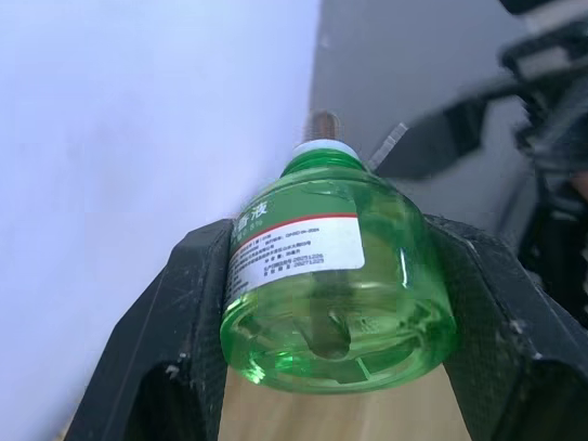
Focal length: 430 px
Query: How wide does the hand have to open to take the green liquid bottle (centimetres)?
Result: 3.8
